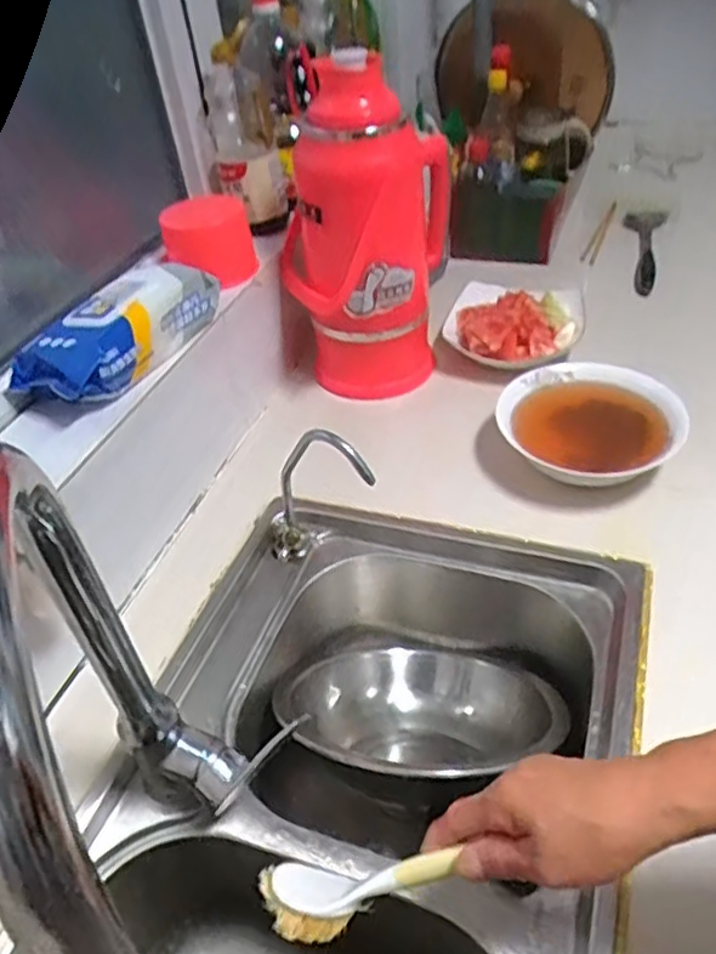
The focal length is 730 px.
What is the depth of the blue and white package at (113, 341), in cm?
73.9
